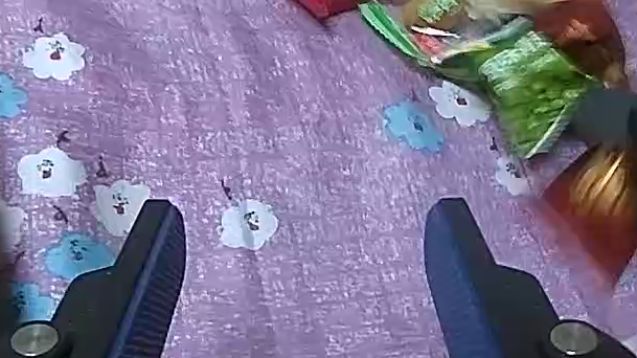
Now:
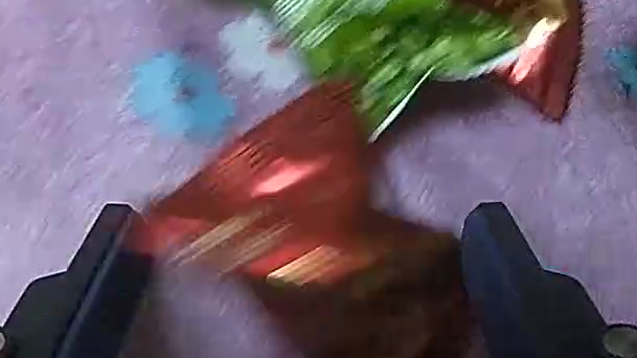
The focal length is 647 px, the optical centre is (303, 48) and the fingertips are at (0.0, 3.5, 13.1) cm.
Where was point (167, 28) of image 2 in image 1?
[398, 88]
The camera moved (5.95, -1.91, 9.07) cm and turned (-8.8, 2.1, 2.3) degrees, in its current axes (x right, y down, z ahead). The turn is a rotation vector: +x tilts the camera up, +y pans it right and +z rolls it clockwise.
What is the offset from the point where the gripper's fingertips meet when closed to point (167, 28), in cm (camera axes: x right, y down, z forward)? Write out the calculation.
In image 1: (398, 88)
Lens distortion: small
Corrected for the turn = (398, 88) rotated by (8.8, -2.1, -2.3) degrees = (374, -15)
Shift in x = 374 − 167 = 207 px
Pixels from centre = 374 − 303 = 71 px
Depth = (focal length × move right − pixels from centre × move ahead) / shift = (647 × 5.95 − 71 × 9.07) / 207 = (3849.65 − 643.97) / 207 = 3205.68 / 207 = 15.5 cm
Right of the camera = (x − centre x) × depth / focal length = (167 − 303) × 15.5 / 647 = -3.3 cm
Down from the camera = (y − centre y) × depth / focal length = (28 − 48) × 15.5 / 647 = -0.5 cm
From the fingertips = (right, down, depth) − fingertips = (-3.3, -0.5, 15.5) − (0.0, 3.5, 13.1) = (-3.3, -4.0, 2.4) cm
Is that point where the fingertips would close? no
